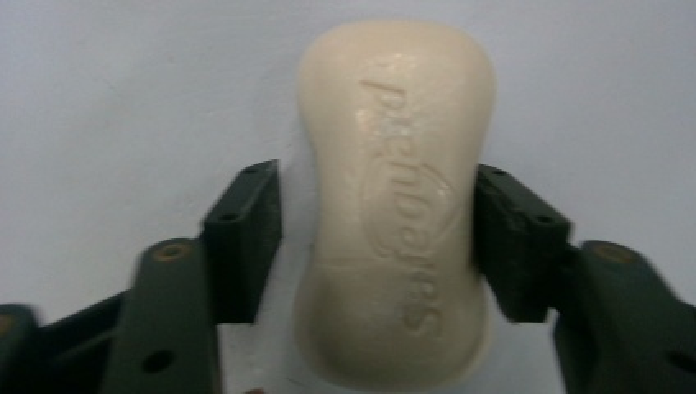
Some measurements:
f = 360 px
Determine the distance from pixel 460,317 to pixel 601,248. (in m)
Approximately 0.031 m.
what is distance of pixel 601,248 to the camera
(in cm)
Approximately 7.0 cm.
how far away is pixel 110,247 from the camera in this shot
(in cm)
Approximately 10.9 cm.
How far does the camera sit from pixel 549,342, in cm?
Approximately 11.3 cm.
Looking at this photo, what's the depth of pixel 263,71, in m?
Approximately 0.111 m.
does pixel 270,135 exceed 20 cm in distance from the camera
No.
